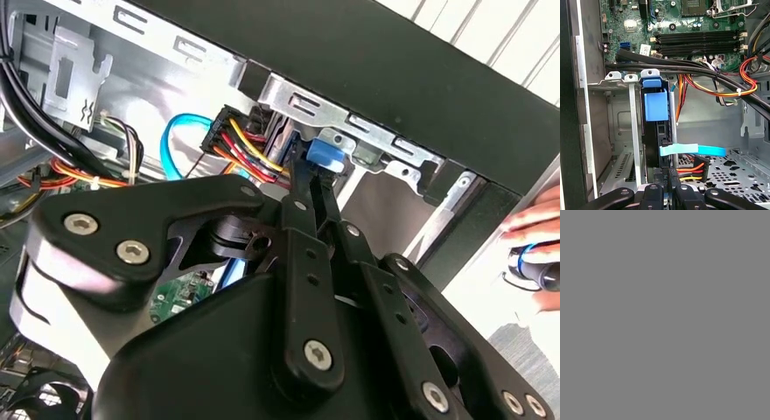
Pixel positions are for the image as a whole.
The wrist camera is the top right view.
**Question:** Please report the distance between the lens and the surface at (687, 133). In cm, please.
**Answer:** 32.7 cm.

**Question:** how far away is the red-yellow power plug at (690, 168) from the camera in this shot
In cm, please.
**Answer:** 17.4 cm.

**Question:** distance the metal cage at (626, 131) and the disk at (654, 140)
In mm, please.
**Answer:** 159 mm.

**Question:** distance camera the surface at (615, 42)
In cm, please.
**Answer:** 29.1 cm.

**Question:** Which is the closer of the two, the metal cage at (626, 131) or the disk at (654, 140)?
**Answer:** The disk.

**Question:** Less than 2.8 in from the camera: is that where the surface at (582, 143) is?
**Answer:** No.

